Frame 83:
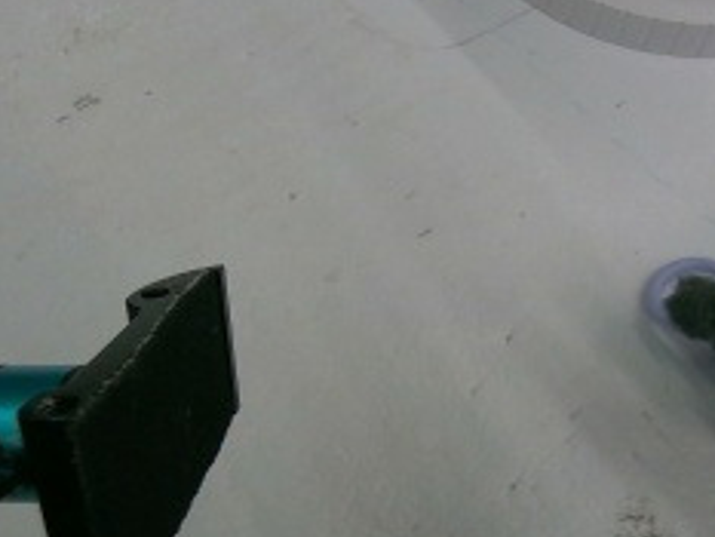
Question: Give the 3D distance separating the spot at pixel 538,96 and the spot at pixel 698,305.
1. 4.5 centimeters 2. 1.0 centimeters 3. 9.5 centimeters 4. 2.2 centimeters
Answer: 3

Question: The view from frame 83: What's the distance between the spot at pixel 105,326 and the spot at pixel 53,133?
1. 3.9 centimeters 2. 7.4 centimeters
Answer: 2

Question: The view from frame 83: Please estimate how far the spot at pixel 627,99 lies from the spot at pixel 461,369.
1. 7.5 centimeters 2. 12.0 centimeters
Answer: 2

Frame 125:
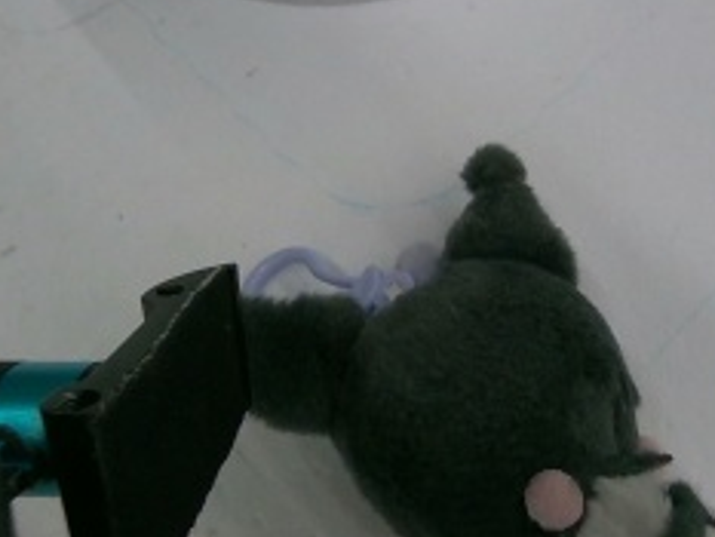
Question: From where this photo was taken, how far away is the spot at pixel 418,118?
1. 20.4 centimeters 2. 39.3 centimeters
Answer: 1

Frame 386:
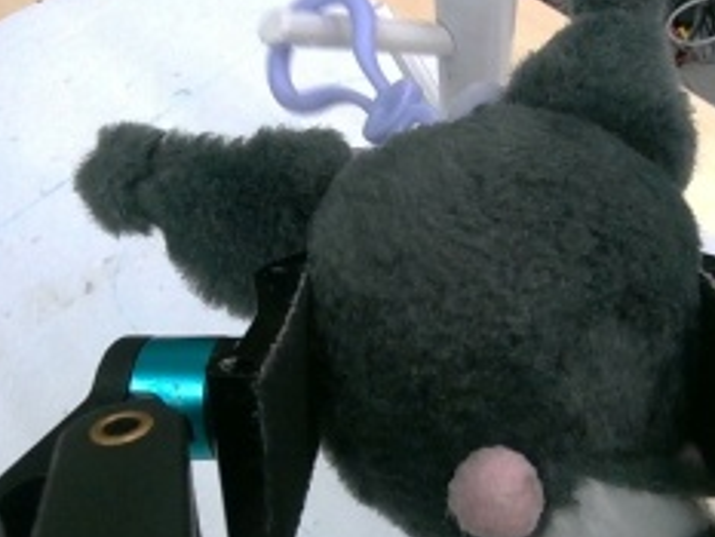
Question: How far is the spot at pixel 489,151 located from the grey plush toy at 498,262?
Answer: 1.6 centimeters.

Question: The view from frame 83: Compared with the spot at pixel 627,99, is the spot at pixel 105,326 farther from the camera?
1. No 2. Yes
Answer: 1

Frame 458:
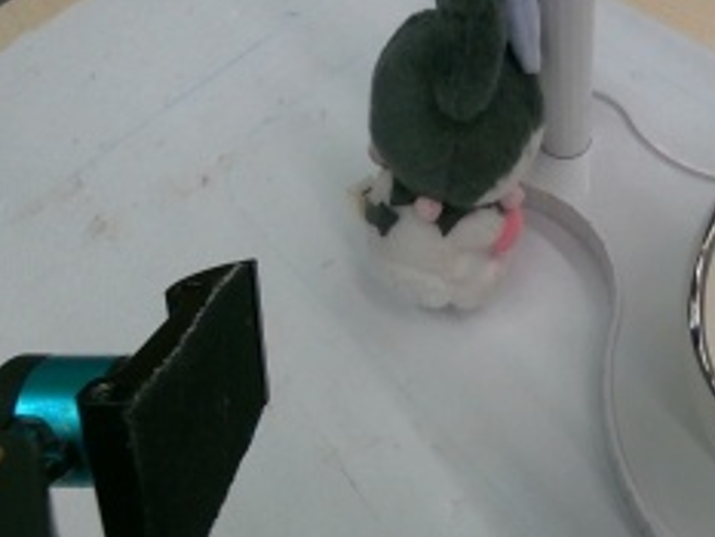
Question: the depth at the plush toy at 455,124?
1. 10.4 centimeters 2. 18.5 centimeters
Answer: 2

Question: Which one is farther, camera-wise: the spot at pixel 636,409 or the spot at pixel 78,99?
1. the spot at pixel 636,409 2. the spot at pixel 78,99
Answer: 2

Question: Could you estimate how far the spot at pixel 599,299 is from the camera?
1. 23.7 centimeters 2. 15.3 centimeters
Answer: 1

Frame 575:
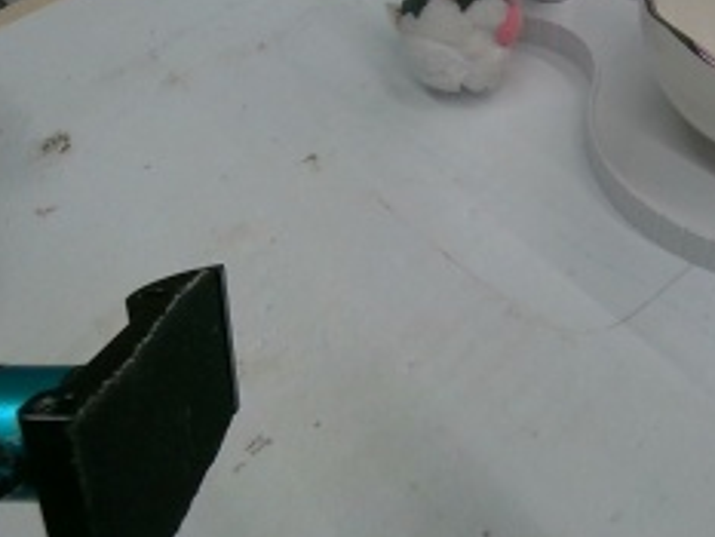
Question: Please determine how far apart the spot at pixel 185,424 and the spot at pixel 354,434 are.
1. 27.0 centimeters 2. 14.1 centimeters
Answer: 2

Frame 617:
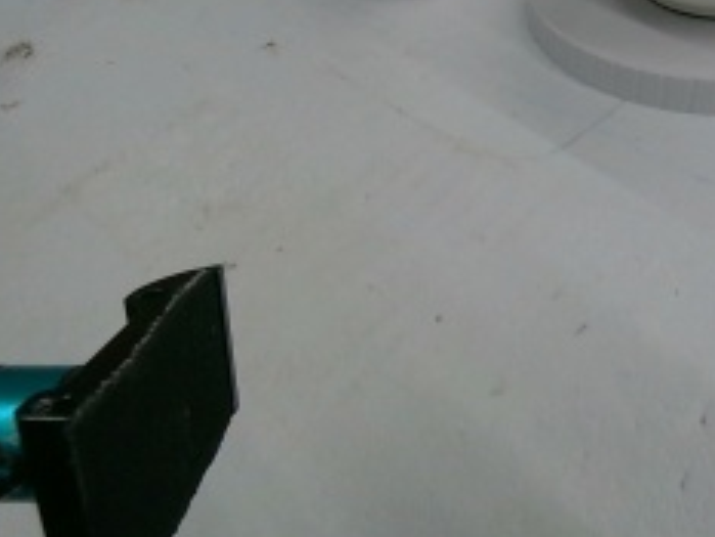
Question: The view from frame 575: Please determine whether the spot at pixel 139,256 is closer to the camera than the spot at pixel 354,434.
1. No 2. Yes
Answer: 1

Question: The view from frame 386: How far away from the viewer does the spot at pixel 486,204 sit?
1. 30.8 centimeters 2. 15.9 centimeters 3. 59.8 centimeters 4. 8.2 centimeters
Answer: 4

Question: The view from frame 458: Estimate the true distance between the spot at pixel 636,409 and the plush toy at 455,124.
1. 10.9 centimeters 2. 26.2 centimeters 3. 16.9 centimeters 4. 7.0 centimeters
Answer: 1

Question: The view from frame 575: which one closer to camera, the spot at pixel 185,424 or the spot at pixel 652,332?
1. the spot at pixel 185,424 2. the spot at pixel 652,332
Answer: 1

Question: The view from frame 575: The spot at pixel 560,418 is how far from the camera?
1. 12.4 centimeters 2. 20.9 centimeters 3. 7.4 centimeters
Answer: 2

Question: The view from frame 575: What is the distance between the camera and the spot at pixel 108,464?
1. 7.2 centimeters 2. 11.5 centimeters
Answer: 1

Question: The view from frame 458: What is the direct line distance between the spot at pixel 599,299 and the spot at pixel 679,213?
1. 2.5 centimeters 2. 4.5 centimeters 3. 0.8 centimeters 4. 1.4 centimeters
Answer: 2

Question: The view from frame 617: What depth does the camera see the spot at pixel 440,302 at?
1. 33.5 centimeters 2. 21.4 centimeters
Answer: 2

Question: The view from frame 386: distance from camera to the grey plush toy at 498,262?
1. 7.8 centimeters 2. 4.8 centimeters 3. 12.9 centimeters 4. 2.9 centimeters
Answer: 1

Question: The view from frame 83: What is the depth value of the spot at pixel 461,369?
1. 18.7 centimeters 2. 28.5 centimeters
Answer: 1

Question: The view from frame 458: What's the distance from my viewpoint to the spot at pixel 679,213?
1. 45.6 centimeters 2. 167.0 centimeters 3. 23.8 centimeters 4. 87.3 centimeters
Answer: 3

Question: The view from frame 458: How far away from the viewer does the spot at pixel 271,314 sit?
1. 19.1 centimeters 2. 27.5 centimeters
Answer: 2

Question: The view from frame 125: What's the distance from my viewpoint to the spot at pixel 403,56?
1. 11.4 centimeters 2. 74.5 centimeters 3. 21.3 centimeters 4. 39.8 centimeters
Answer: 3

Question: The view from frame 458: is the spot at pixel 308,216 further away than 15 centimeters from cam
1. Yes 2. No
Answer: 1

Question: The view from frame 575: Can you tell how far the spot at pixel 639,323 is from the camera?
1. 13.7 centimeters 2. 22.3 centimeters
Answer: 2

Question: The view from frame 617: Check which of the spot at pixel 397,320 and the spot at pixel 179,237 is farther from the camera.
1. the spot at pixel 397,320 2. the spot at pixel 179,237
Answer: 2

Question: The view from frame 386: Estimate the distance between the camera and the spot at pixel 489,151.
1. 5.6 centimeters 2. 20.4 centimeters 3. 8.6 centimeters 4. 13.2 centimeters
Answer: 3

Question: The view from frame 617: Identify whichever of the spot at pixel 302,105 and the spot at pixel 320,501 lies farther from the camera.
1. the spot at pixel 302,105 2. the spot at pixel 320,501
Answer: 1

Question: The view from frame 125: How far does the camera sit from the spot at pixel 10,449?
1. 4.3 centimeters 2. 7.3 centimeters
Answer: 2

